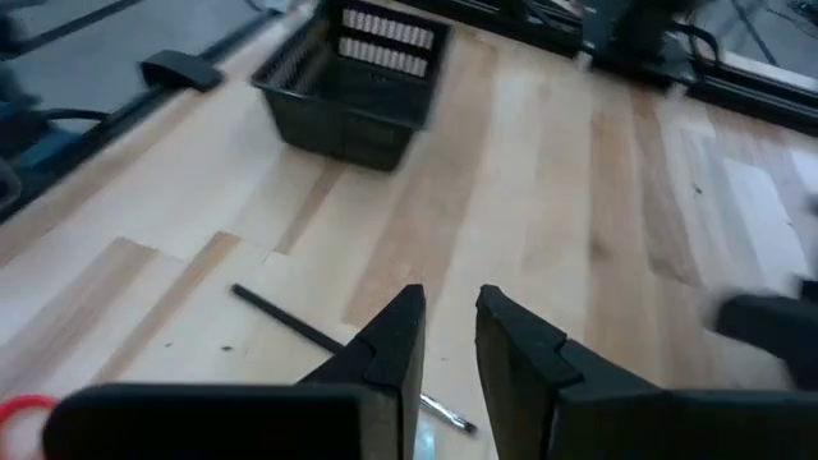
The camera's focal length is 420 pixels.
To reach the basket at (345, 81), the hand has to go left.
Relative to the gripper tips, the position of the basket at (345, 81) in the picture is higher.
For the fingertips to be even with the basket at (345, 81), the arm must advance 0.29 metres.
